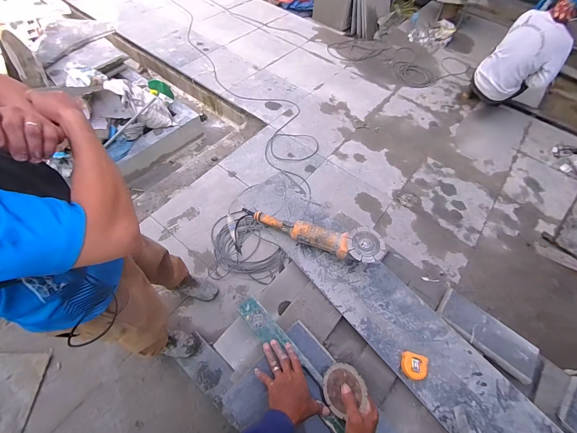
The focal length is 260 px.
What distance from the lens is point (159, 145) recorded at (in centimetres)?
218.5

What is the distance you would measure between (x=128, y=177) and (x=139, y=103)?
1.873 feet

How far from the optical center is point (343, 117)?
91.94 inches

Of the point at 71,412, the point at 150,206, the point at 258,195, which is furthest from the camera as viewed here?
the point at 150,206

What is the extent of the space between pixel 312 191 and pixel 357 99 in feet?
3.81

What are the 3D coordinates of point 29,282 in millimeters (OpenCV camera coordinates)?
(-482, 123, 491)

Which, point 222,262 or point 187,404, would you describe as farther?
point 222,262

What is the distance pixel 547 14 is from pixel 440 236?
62.92 inches

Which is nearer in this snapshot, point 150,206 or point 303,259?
point 303,259

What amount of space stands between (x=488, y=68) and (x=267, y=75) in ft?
6.09

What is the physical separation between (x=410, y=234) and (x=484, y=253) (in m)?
0.50

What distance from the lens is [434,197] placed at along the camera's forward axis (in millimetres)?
1976

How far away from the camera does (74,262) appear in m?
0.37

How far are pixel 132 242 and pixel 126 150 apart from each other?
1.96m

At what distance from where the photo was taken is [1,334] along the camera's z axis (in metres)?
1.28

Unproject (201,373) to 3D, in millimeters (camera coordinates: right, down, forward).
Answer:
(-426, 765, 1288)

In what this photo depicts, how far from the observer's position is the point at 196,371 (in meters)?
1.29

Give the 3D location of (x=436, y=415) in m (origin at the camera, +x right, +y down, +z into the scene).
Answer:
(0.359, 0.482, 0.640)

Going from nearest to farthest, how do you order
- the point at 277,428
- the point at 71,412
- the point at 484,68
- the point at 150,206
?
the point at 277,428, the point at 71,412, the point at 150,206, the point at 484,68

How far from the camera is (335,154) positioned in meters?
2.12

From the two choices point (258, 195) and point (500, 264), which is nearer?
point (258, 195)

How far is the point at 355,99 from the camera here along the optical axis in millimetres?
2455

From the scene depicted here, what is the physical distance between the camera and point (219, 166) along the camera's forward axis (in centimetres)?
202.7
